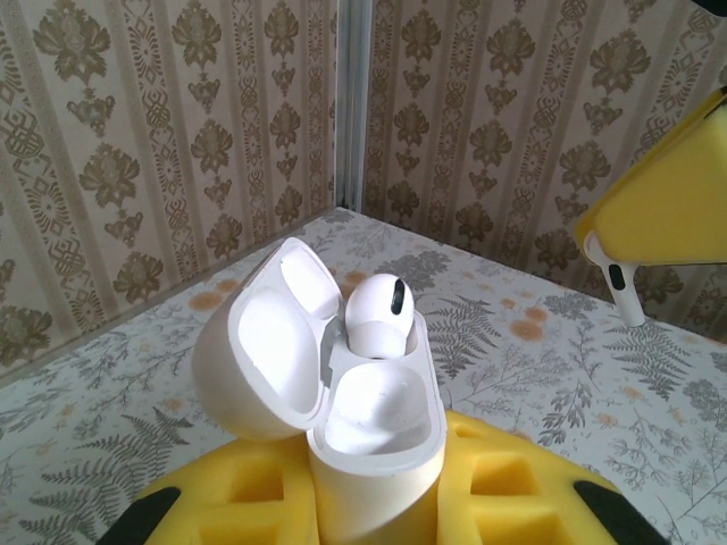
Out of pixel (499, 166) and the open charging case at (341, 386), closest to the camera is the open charging case at (341, 386).
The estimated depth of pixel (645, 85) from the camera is 54.1 centimeters.
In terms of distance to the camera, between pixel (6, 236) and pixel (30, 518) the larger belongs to pixel (6, 236).
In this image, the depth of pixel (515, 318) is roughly 57.6 centimeters.
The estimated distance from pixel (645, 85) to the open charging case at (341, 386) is 63.3 centimeters.
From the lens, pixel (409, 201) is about 81.8 centimeters away.
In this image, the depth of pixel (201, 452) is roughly 39.0 centimeters.
